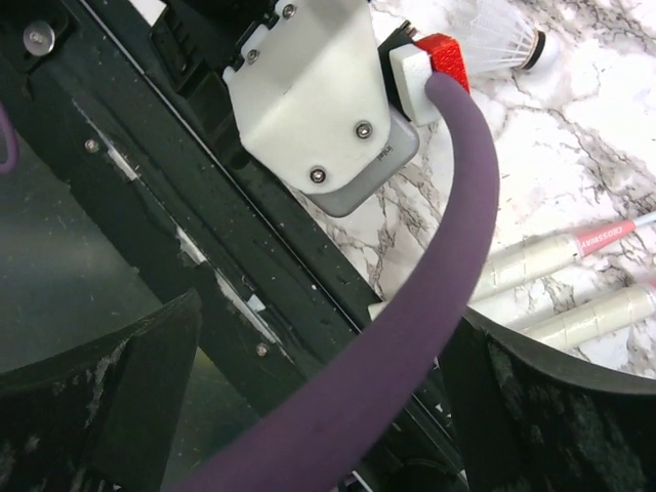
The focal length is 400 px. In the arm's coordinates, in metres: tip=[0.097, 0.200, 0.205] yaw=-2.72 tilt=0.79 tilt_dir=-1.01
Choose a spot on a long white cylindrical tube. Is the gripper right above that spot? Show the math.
Long white cylindrical tube: at (627, 306)
Where the gripper would land: (356, 250)
Offset right in the picture ≈ 0.200 m
Offset up in the picture ≈ -0.039 m
Picture right, in the arm's axes = (cos(yaw), sin(yaw)) = (cos(-2.72), sin(-2.72)) = (-0.912, -0.409)
Picture up, in the arm's axes = (-sin(yaw), cos(yaw)) = (0.409, -0.912)
Move = offset right · picture right + offset up · picture up = 0.200 · (-0.912, -0.409) + (-0.039) · (0.409, -0.912) = (-0.198, -0.046) m
Target = tip + move = (0.097, 0.200) + (-0.198, -0.046) = (-0.101, 0.154) m
Length of the move = √((-0.198)² + (-0.046)²) = 0.203 m
Lined up (within 0.02 m)? 0.203 ≥ 0.02, so no
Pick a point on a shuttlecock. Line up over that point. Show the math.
Shuttlecock: at (497, 38)
Where the gripper would land: (356, 250)
Offset right in the picture ≈ 0.100 m
Offset up in the picture ≈ 0.148 m
Picture right, in the arm's axes = (cos(yaw), sin(yaw)) = (cos(-2.72), sin(-2.72)) = (-0.912, -0.409)
Picture up, in the arm's axes = (-sin(yaw), cos(yaw)) = (0.409, -0.912)
Move = offset right · picture right + offset up · picture up = 0.100 · (-0.912, -0.409) + 0.148 · (0.409, -0.912) = (-0.031, -0.176) m
Target = tip + move = (0.097, 0.200) + (-0.031, -0.176) = (0.066, 0.024) m
Length of the move = √((-0.031)² + (-0.176)²) = 0.179 m
Lined up before the move (within 0.02 m)? 0.179 ≥ 0.02, so no
